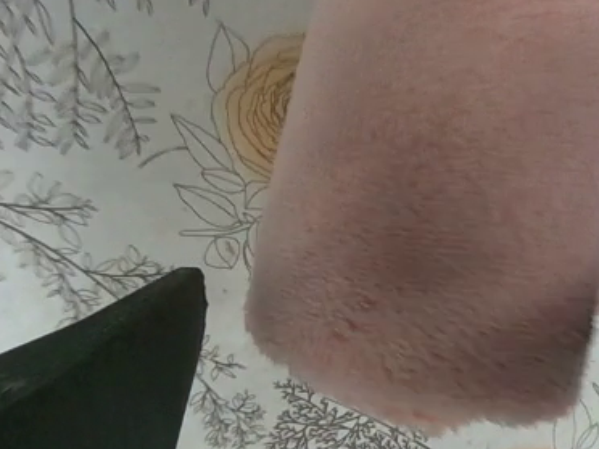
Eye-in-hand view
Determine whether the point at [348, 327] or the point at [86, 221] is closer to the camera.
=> The point at [348, 327]
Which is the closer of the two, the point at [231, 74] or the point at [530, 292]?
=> The point at [530, 292]
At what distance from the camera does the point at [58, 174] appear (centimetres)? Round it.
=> Around 18 cm
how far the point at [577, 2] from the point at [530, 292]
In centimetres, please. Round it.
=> Around 5 cm
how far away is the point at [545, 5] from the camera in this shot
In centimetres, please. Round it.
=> Around 11 cm
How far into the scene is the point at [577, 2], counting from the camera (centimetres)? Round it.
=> Around 11 cm
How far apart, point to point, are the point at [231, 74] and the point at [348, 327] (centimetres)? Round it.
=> Around 8 cm
